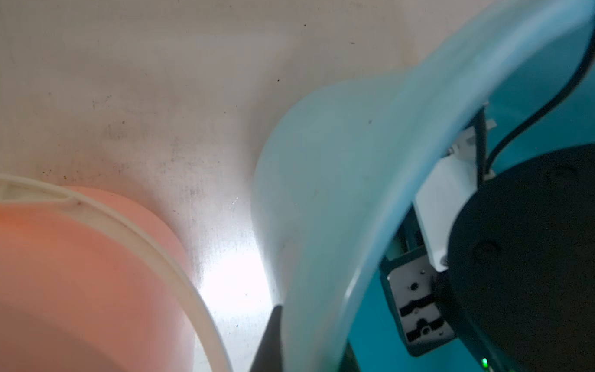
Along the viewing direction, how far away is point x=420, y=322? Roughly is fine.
around 19 centimeters
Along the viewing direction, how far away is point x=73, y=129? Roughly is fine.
around 21 centimeters
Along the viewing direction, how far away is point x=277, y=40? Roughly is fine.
around 23 centimeters
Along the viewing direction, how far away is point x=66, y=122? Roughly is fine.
around 21 centimeters
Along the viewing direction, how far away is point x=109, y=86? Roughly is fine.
around 21 centimeters
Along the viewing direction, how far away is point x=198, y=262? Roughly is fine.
around 26 centimeters
